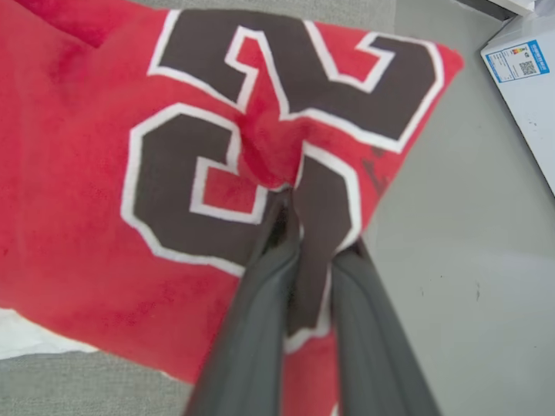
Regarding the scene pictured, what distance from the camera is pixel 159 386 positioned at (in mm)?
215

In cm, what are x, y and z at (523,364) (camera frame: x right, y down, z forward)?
(53.5, 34.1, 79.7)

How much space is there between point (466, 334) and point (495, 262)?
161mm

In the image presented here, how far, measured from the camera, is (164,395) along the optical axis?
0.709ft

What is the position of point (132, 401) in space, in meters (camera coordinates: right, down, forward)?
(-0.076, 0.102, 0.210)

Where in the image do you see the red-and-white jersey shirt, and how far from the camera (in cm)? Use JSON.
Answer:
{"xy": [6, 135], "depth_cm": 14.1}

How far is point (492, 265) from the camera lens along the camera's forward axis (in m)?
0.76

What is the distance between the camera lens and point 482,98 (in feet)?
2.40

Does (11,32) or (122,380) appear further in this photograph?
(122,380)

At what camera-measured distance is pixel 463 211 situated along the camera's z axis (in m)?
0.74

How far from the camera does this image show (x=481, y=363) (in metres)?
0.76

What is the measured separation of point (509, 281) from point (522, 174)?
234mm

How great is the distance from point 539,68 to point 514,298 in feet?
1.57

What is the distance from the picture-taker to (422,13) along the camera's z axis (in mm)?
694

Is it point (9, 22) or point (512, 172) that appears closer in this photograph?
point (9, 22)

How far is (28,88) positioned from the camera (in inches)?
5.46

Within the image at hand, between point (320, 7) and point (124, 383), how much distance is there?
0.24 m
